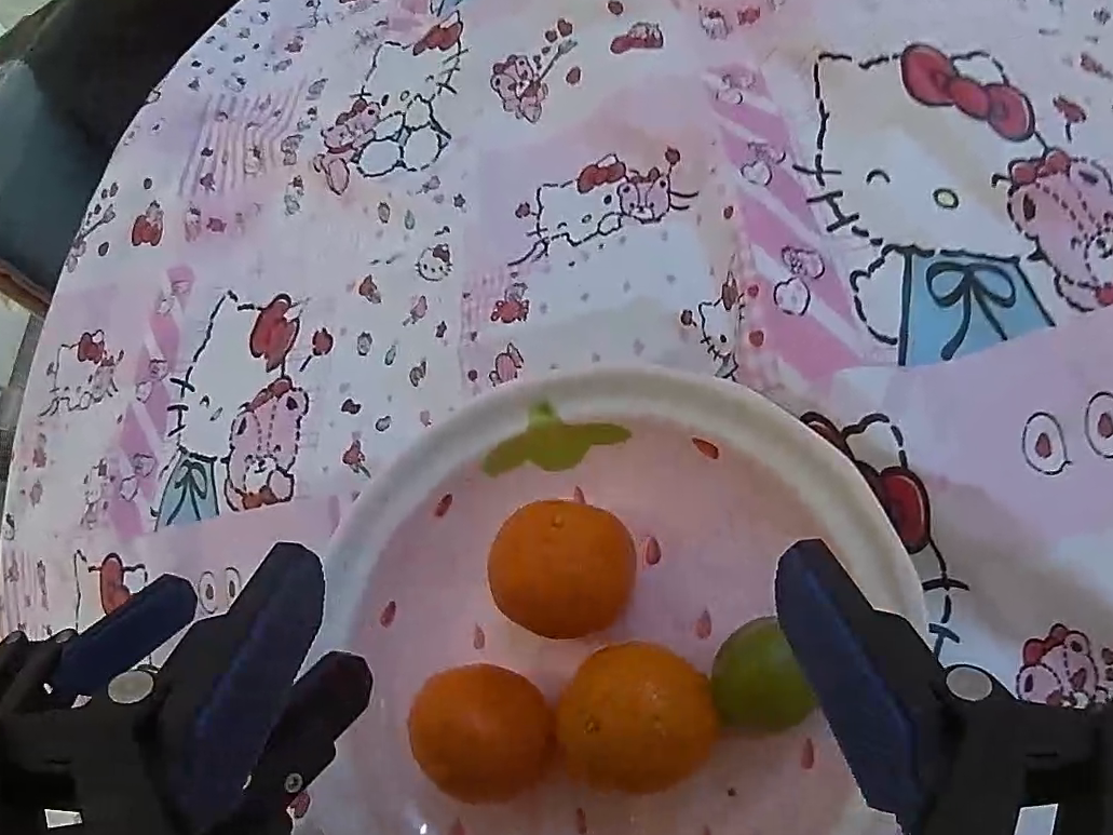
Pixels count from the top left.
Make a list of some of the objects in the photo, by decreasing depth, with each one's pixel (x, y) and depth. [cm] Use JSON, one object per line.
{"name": "orange fruit", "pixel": [557, 569], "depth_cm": 17.7}
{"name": "orange fruit", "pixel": [478, 732], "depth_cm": 16.1}
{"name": "green lime", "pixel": [758, 683], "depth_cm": 14.9}
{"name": "orange fruit", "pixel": [634, 717], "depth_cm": 14.8}

